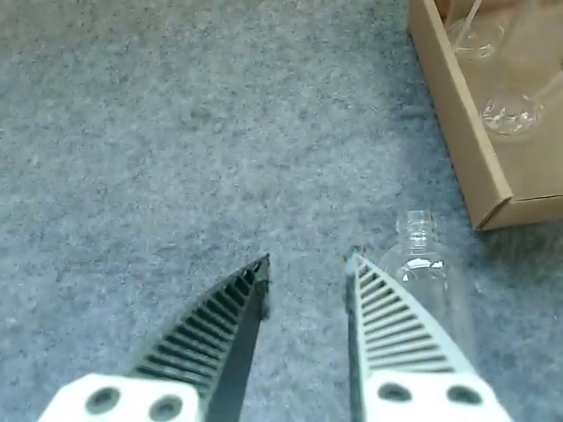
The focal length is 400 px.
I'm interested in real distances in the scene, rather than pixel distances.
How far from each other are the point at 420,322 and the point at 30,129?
0.978 ft

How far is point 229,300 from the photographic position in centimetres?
11.0

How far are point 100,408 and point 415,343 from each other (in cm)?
6.5

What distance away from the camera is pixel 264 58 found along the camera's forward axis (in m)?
0.275

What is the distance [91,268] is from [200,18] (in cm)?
19.5

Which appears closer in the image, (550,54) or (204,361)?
(204,361)

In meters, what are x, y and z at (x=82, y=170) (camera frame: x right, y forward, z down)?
(-0.133, 0.266, -0.026)

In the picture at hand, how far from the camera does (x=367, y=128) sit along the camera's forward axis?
24.4 cm

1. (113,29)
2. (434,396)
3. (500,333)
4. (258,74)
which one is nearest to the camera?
(434,396)

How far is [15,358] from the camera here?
8.93 inches

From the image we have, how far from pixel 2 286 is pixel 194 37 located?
21.0 centimetres

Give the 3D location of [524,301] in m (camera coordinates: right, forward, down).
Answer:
(0.120, 0.196, 0.045)

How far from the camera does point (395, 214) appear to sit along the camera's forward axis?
22.2 cm

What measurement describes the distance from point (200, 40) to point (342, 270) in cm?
19.6

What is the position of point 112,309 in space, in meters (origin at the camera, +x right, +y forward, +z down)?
(-0.097, 0.228, 0.057)

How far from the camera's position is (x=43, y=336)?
0.229 metres

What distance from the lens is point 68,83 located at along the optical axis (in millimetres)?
295

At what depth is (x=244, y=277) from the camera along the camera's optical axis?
0.123 metres

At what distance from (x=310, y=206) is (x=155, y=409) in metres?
0.168

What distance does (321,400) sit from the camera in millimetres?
195

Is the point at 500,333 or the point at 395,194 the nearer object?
the point at 500,333

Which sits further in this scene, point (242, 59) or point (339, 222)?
point (242, 59)

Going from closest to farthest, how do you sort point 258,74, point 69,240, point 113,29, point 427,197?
point 427,197
point 69,240
point 258,74
point 113,29
